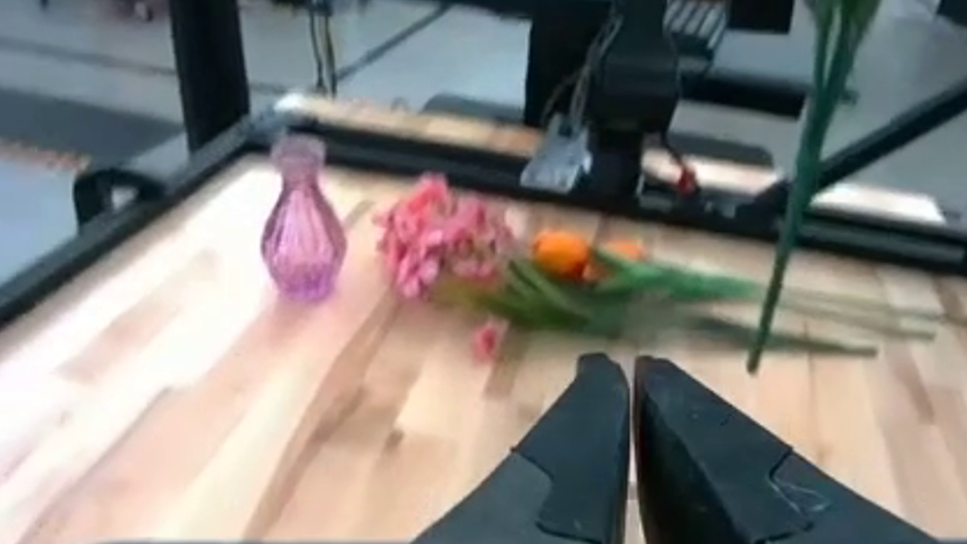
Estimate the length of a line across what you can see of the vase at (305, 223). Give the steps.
Actual size ~ 11.6 cm
Endpoints: (297, 298), (315, 140)
Size in pixels = sqrt((315 - 297)**2 + (298 - 140)**2) = 159 px
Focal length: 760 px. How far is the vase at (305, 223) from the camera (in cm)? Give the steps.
Distance = focal length * actual size / size in pixels = 760 * 11.6 / 159 = 55.4 cm
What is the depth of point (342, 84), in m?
3.35
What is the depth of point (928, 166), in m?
3.53
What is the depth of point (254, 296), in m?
0.56
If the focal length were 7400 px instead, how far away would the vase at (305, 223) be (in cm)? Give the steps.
Distance = focal length * actual size / size in pixels = 7400 * 11.6 / 159 = 539.9 cm
